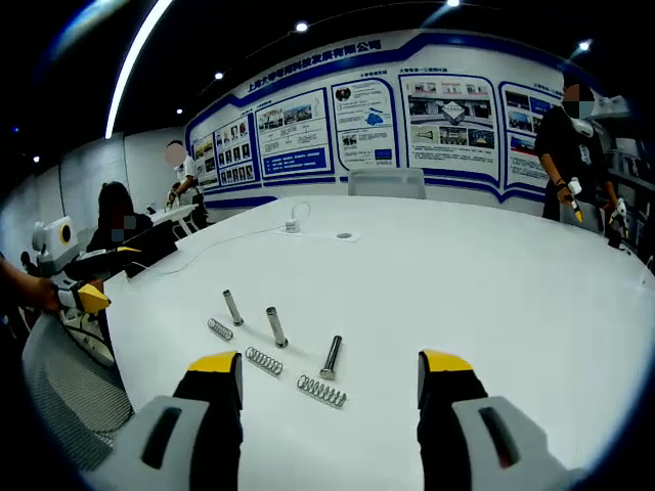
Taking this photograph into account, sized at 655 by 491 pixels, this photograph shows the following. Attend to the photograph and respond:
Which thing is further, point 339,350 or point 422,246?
point 422,246

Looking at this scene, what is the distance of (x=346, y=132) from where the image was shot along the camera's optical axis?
6.803 ft

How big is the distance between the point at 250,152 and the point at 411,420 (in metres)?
3.409

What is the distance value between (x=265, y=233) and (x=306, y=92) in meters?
2.299

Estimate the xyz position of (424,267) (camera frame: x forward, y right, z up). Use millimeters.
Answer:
(396, 181, -27)

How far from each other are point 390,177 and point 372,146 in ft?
3.800

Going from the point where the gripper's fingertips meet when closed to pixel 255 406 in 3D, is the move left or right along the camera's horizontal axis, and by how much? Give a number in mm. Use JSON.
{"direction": "left", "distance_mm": 83}

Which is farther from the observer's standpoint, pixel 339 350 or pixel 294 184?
pixel 294 184

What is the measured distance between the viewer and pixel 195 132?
3.267 metres

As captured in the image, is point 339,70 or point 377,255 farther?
point 339,70

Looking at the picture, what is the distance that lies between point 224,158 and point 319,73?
7.169 feet

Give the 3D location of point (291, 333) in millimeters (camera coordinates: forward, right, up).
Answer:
(273, -54, -108)

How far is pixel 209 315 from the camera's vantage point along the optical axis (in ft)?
1.032

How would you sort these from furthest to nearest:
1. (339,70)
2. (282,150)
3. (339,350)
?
(282,150)
(339,70)
(339,350)

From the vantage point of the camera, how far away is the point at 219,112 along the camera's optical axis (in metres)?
2.760

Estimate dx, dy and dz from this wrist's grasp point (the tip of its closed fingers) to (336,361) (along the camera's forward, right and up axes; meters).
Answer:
(0.100, 0.001, -0.062)

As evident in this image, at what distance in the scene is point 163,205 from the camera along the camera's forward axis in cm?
345.1

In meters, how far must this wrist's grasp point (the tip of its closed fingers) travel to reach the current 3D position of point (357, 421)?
0.099

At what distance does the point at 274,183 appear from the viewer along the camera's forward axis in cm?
285.5

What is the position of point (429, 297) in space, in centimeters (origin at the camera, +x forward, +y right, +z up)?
(31.3, 15.5, -6.9)

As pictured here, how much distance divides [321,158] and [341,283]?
2.305 metres

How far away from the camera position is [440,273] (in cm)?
36.8

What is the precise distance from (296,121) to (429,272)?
2.595 m

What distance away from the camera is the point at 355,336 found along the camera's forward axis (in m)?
0.260

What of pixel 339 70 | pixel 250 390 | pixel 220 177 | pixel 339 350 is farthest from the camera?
pixel 220 177

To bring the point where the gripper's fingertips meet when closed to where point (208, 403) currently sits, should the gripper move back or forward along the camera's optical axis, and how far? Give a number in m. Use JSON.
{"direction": "back", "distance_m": 0.048}

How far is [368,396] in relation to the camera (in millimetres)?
179
